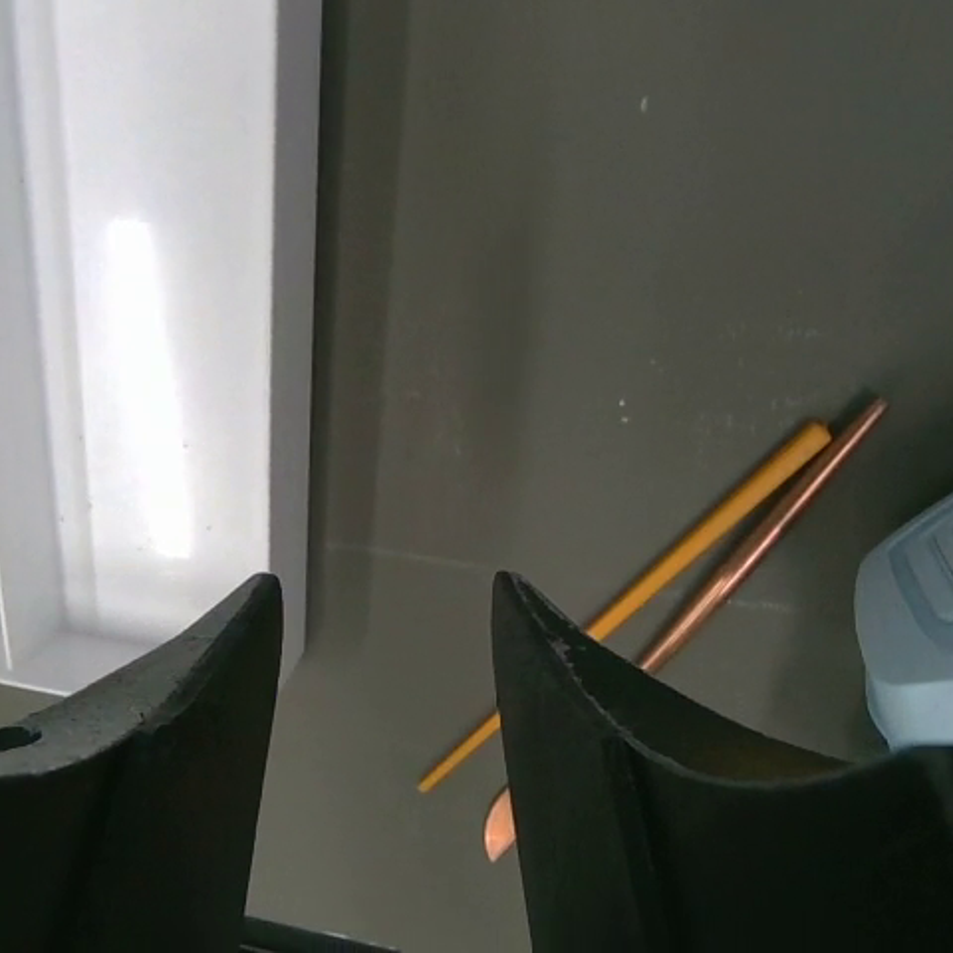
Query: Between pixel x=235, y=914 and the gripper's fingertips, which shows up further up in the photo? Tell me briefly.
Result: The gripper's fingertips are further up in the photo.
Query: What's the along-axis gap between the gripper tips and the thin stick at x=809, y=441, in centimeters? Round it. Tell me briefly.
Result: The gripper's remaining advance to be level with the thin stick at x=809, y=441 is 7 cm.
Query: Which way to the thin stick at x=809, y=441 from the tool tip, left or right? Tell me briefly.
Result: To reach the thin stick at x=809, y=441, the hand has to go right.
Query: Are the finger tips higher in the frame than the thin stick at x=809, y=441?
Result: No.
